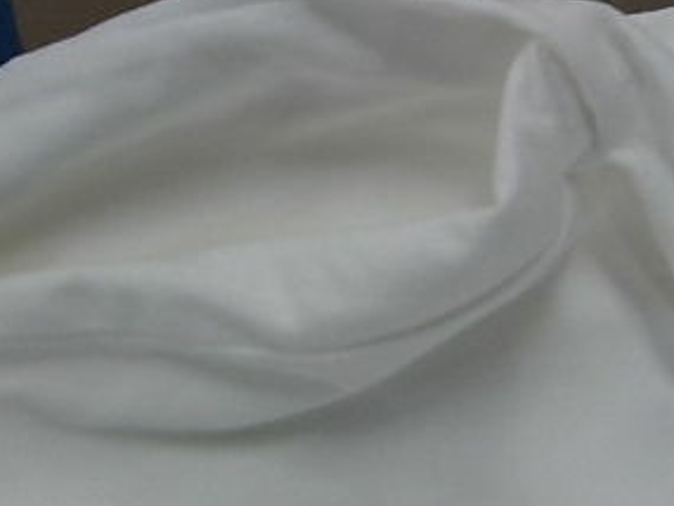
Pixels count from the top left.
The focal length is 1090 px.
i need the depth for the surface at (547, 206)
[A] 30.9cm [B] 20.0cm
B

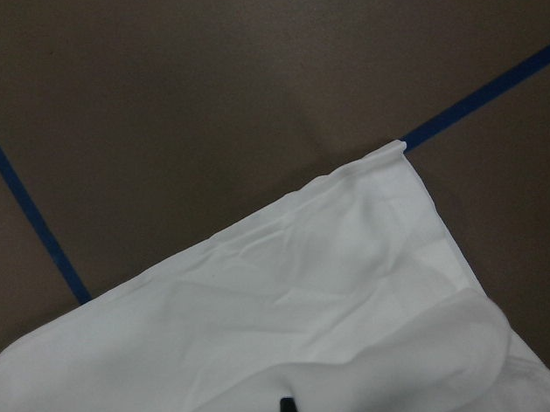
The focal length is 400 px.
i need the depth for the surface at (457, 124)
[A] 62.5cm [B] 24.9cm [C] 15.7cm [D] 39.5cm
B

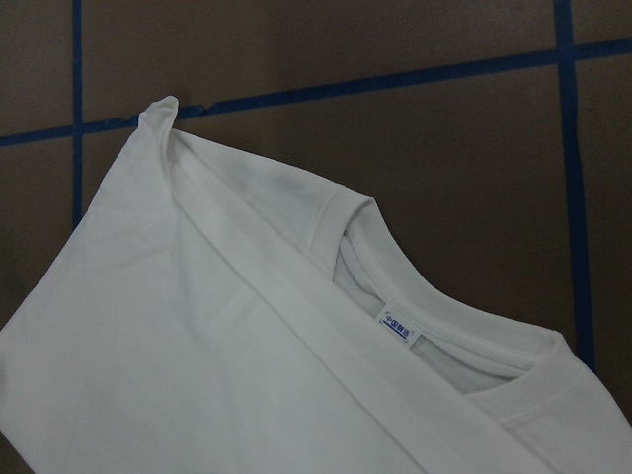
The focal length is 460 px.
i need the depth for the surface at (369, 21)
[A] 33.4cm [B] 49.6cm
A

